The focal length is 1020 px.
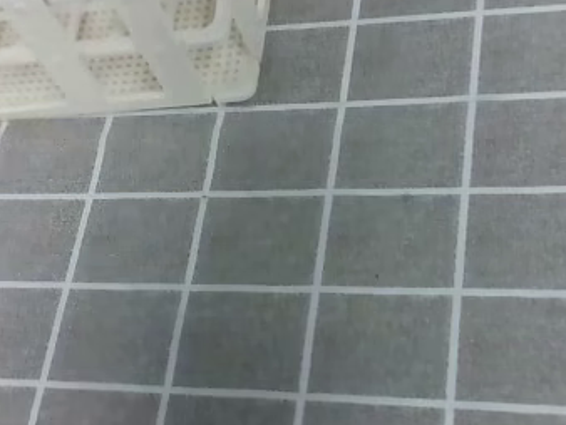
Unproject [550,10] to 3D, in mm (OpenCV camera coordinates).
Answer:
(95, -72, 376)

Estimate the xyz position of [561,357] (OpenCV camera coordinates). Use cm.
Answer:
(8.4, 4.4, 31.0)

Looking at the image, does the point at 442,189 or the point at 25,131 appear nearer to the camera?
the point at 442,189

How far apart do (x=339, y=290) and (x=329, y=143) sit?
0.197 feet

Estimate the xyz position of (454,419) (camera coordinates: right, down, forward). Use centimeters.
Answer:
(5.2, 6.3, 30.8)

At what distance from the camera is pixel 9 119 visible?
1.366ft

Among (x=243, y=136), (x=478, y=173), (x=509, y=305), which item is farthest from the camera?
(x=243, y=136)

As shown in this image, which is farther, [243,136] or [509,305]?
[243,136]

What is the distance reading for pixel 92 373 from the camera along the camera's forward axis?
348mm

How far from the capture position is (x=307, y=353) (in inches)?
13.04

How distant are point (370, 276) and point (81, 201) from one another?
0.391 feet

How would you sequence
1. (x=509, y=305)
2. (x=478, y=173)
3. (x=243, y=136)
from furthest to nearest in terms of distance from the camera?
1. (x=243, y=136)
2. (x=478, y=173)
3. (x=509, y=305)

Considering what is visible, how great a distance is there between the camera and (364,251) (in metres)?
0.345

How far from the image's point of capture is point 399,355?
1.059 feet

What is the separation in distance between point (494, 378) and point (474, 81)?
113 millimetres

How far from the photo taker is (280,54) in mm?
399

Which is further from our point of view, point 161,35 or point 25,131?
point 25,131

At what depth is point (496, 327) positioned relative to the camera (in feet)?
1.049

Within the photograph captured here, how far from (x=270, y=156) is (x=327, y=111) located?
0.027 metres

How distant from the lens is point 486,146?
35.4 centimetres

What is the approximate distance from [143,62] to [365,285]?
4.91 inches

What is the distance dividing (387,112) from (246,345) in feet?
0.328

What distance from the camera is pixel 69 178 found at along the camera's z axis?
394 millimetres
